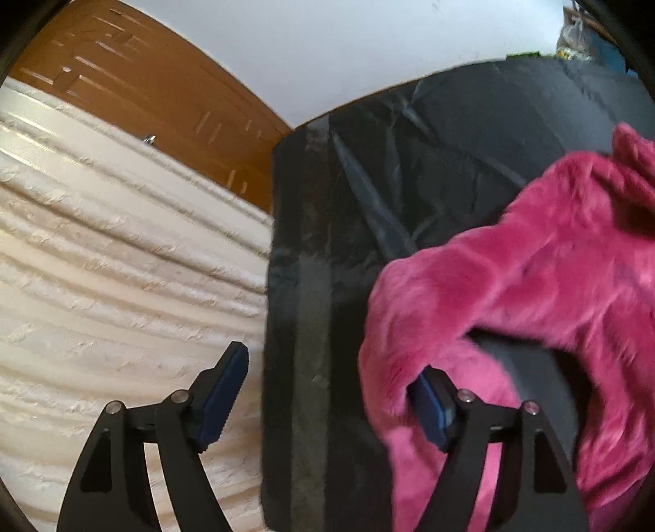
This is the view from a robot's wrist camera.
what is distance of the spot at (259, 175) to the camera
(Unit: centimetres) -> 128.7 centimetres.
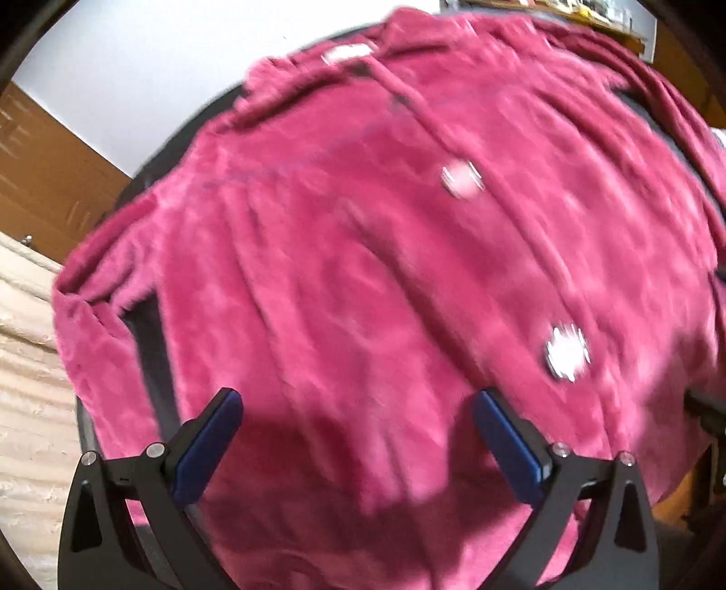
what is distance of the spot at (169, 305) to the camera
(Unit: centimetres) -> 16.6 centimetres.
